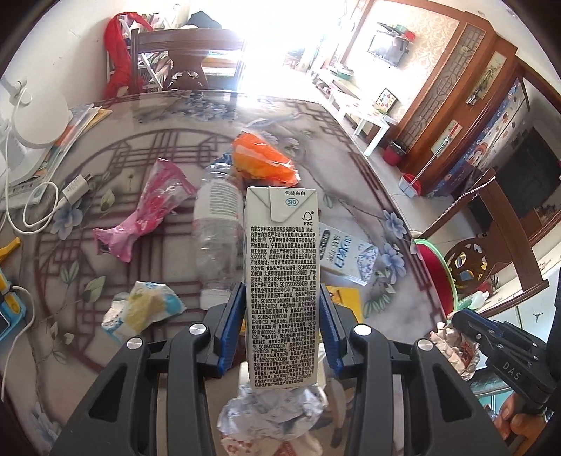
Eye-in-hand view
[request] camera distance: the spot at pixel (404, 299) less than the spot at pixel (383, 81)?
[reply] yes
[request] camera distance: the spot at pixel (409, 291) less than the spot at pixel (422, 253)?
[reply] yes
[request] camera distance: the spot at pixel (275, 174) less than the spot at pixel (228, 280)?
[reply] no
